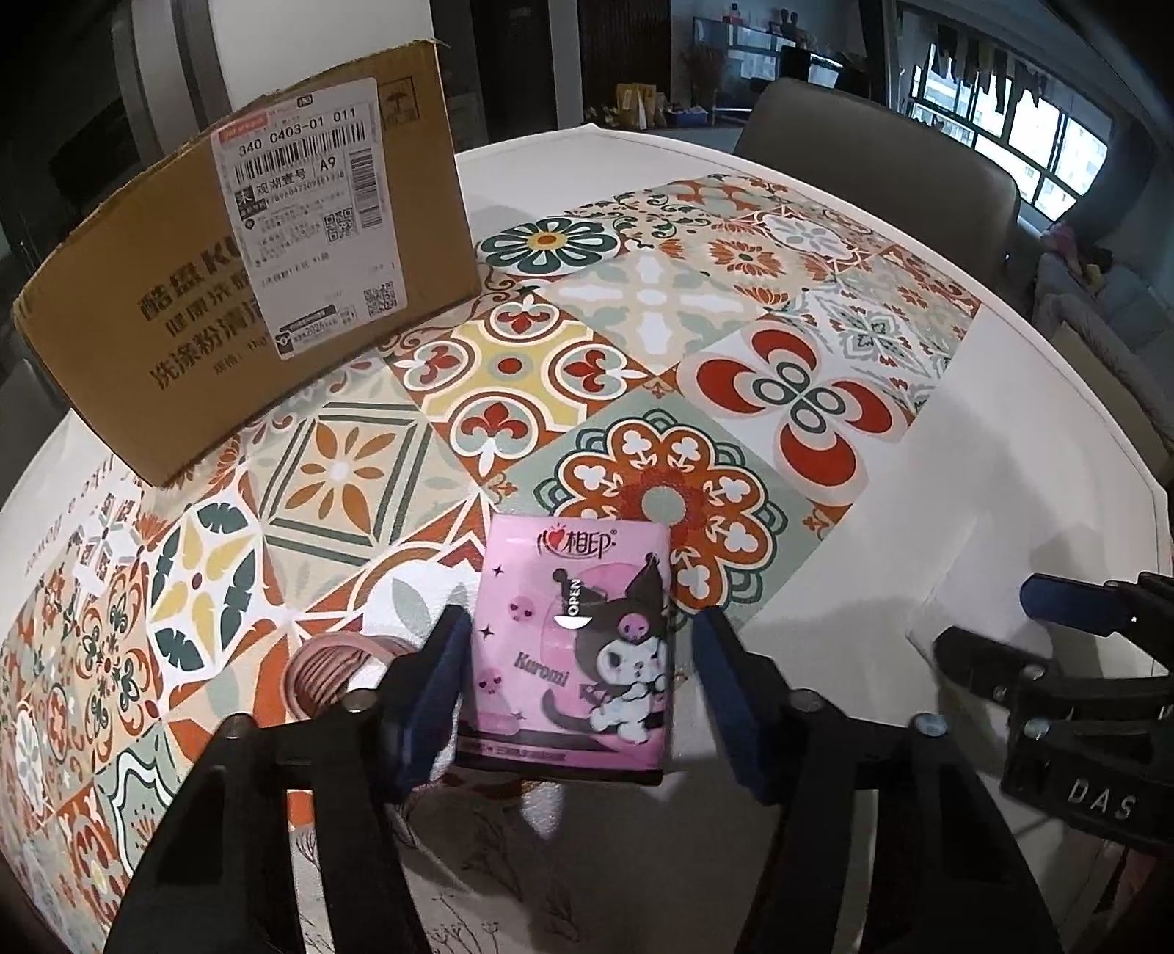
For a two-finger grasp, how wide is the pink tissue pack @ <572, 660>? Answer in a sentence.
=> Width-wise, the pink tissue pack @ <572, 660> comes in at 2in.
